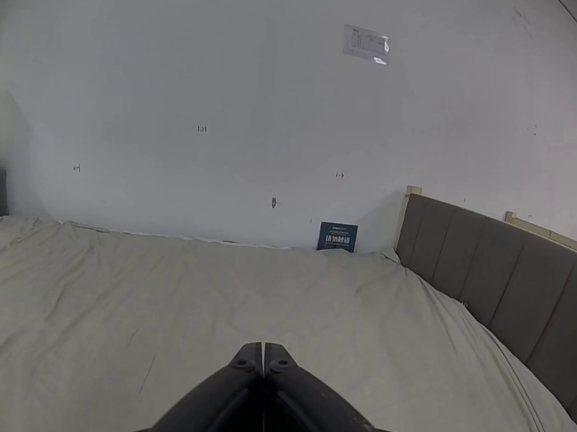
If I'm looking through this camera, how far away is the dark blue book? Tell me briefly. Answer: The dark blue book appears at a camera distance of 116.7 cm.
